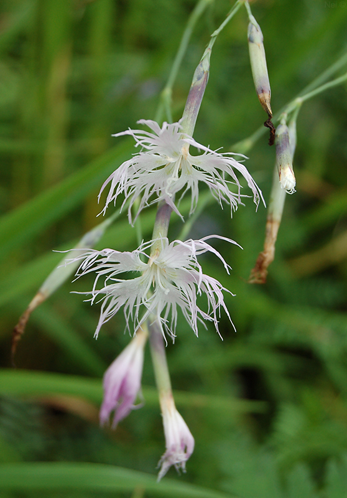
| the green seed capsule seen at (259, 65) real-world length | 1.1 in |
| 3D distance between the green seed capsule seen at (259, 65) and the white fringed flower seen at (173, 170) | 1.5 in |
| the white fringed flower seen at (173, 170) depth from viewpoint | 6.6 in |
